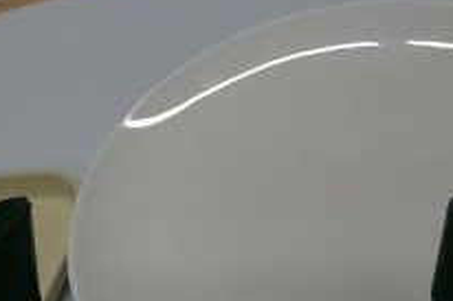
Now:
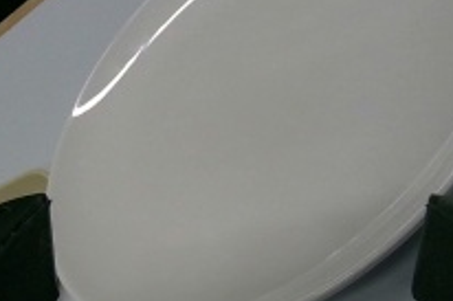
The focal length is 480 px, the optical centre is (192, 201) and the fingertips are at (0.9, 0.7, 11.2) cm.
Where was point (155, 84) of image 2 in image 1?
[221, 125]
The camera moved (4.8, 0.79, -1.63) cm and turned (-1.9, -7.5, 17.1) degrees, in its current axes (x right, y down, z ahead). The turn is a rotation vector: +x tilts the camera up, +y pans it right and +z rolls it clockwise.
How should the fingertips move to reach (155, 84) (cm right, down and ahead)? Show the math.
In image 1: (221, 125)
Lens distortion: small
Without the rotation = (221, 125) rotated by (1.9, 7.5, -17.1) degrees = (258, 93)
Shift in x = 258 - 155 = 103 px
Pixels from centre = 258 - 192 = 66 px
Depth = (focal length * move right - pixels from centre * move ahead) / shift = (480 * 4.8 - 66 * (-1.63)) / 103 = (2304 - (-107.58)) / 103 = 2411.58 / 103 = 23.4 cm
Right of the camera = (x - centre x) * depth / focal length = (155 - 192) * 23.4 / 480 = -1.8 cm
Down from the camera = (y - centre y) * depth / focal length = (84 - 201) * 23.4 / 480 = -5.7 cm
Offset = (right, down, depth) - fingertips = (-1.8, -5.7, 23.4) - (0.9, 0.7, 11.2) = (-2.7, -6.4, 12.2) cm
Would closing now pinch that exact spot? no
